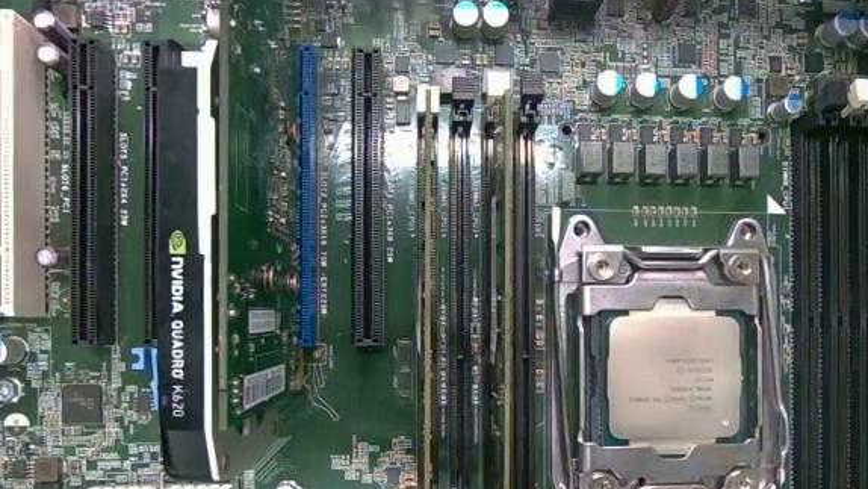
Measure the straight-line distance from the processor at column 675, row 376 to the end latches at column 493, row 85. 104 millimetres
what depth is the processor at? 188 millimetres
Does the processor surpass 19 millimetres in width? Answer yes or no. yes
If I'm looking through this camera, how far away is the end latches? 172 millimetres
